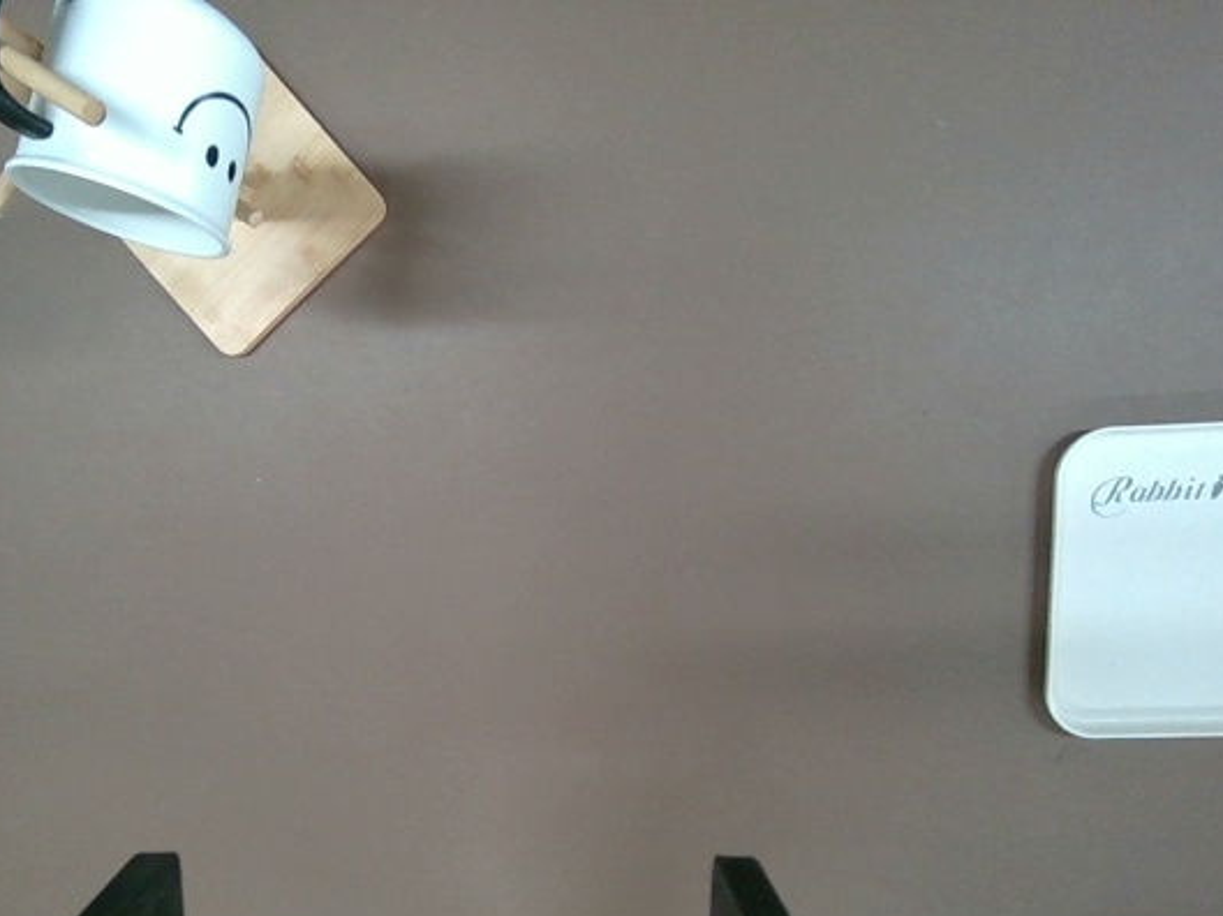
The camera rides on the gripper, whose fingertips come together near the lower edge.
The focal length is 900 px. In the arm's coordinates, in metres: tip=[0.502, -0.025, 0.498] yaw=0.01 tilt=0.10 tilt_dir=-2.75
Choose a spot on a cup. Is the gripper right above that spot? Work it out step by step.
Cup: pixel (156, 174)
Going straight down, the gripper lands at: (558, 561)
Error right in the image ≈ -0.142 m
Error up in the image ≈ 0.192 m
Image right, in the arm's axes = (cos(yaw), sin(yaw)) = (cos(0.01), sin(0.01)) = (1.000, 0.010)
Image up, in the arm's axes = (-sin(yaw), cos(yaw)) = (-0.010, 1.000)
Move = error right × image right + error up × image up = -0.142 × (1.000, 0.010) + 0.192 × (-0.010, 1.000) = (-0.144, 0.191) m
Goal = tip + move = (0.502, -0.025) + (-0.144, 0.191) = (0.358, 0.166) m
Distance to move = √((-0.144)² + 0.191²) = 0.239 m
Lined up (within 0.02 m)? 0.239 ≥ 0.02, so no
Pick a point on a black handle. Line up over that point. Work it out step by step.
Black handle: pixel (42, 126)
Going straight down, the gripper lands at: (558, 561)
Error right in the image ≈ -0.179 m
Error up in the image ≈ 0.208 m
Image right, in the arm's axes = (cos(yaw), sin(yaw)) = (cos(0.01), sin(0.01)) = (1.000, 0.010)
Image up, in the arm's axes = (-sin(yaw), cos(yaw)) = (-0.010, 1.000)
Move = error right × image right + error up × image up = -0.179 × (1.000, 0.010) + 0.208 × (-0.010, 1.000) = (-0.181, 0.206) m
Goal = tip + move = (0.502, -0.025) + (-0.181, 0.206) = (0.321, 0.181) m
Distance to move = √((-0.181)² + 0.206²) = 0.274 m
Lined up before moving (within 0.02 m)? 0.274 ≥ 0.02, so no
